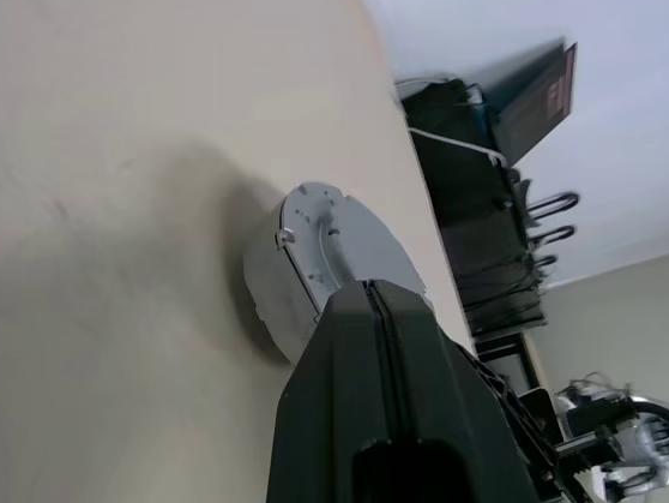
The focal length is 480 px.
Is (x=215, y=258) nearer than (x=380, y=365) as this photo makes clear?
No

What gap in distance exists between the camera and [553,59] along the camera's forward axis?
90.8 centimetres

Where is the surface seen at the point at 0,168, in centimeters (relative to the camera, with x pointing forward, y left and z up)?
(11.6, 8.4, 2.1)

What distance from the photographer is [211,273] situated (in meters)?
0.176

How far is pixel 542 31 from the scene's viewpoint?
2.819ft

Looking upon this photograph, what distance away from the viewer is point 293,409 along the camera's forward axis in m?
0.064

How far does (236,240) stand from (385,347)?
5.48 inches

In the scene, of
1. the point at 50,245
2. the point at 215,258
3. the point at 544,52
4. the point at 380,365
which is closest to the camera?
the point at 380,365

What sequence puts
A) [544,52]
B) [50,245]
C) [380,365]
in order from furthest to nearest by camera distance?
[544,52] > [50,245] > [380,365]

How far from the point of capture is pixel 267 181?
240 millimetres

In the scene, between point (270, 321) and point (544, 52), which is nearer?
point (270, 321)

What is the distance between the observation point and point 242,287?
19.2 centimetres

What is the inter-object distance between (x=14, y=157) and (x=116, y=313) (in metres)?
0.049

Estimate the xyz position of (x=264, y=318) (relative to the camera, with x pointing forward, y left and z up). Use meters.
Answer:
(0.187, 0.028, -0.027)

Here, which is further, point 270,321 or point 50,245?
point 270,321

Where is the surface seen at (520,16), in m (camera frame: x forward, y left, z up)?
(0.826, -0.326, 0.411)

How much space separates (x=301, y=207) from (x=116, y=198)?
7.5 centimetres

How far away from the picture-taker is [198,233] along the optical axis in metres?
0.177

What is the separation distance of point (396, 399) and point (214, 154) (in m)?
0.167

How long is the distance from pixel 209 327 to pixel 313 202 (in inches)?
2.84

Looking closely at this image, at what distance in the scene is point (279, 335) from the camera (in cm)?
18.2

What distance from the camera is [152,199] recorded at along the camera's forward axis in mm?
161

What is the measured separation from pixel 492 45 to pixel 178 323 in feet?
2.899
